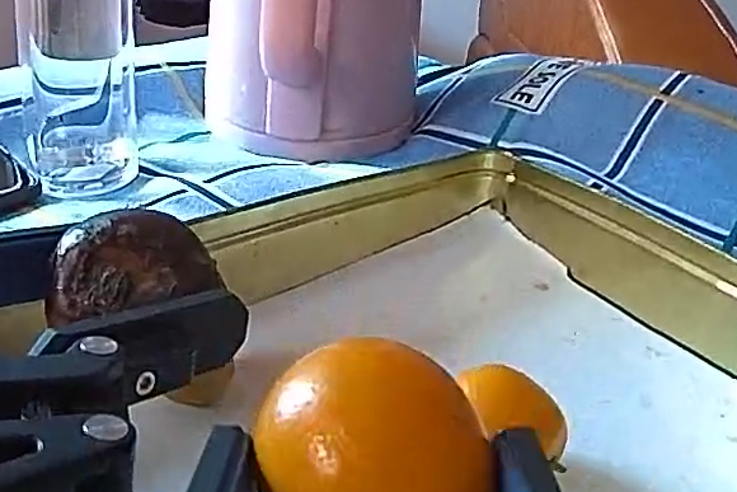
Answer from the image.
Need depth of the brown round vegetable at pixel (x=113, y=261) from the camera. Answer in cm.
It's roughly 18 cm from the lens.
